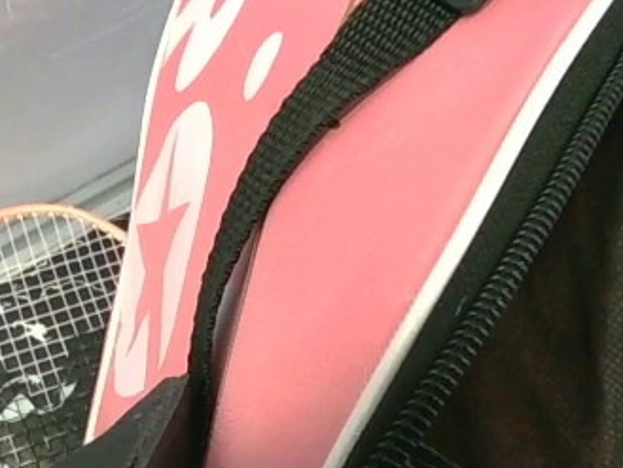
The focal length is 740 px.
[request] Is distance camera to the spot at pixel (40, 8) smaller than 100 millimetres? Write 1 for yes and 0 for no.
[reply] 0
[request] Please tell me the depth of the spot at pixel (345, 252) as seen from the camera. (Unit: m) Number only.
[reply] 0.110
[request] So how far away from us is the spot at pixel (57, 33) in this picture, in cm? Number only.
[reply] 37.5
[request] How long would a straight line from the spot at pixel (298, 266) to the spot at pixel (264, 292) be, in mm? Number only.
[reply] 8
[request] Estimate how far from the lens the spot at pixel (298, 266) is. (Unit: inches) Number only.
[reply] 4.6
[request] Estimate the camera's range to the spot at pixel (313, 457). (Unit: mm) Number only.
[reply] 97
